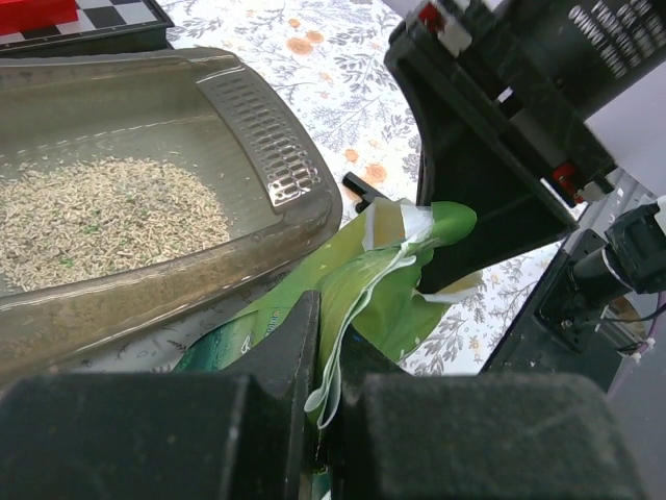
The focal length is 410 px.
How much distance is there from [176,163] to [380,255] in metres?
0.361

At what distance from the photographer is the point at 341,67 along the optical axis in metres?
0.607

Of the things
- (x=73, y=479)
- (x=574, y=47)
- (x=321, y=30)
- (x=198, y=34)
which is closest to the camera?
(x=73, y=479)

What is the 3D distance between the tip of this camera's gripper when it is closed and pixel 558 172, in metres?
0.103

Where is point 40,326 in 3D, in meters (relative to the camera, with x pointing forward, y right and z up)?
(0.244, -0.172, -0.044)

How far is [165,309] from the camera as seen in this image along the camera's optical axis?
28.9 centimetres

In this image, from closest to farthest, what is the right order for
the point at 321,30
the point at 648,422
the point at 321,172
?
the point at 321,172
the point at 648,422
the point at 321,30

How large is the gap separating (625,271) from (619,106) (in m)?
0.338

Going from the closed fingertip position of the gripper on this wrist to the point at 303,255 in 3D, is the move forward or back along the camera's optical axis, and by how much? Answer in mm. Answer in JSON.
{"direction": "forward", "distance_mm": 202}

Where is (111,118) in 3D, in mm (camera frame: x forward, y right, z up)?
(423, -223, 142)

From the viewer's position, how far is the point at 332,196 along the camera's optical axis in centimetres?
37.5

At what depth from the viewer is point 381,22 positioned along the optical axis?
0.702m

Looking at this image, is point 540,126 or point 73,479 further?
point 540,126

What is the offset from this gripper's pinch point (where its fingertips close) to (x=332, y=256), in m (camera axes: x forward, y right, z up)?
(0.056, 0.005, 0.017)

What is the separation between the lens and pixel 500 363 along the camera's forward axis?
44.4 cm

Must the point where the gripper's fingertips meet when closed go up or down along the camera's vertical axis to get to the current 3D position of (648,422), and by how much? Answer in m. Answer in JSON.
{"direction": "down", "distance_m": 0.175}

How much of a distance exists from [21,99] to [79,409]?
17.41 inches

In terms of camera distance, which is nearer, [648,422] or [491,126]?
[491,126]

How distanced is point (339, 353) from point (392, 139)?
20.29 inches

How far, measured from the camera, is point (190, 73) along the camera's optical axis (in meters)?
0.406

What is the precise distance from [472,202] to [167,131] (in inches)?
15.20

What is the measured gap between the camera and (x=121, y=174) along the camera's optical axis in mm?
399

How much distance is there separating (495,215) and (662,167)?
68.1 centimetres

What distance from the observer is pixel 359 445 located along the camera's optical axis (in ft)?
0.112

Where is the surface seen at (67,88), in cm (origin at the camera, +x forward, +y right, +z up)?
(37.7, -24.1, 15.5)

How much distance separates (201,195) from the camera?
1.386 feet
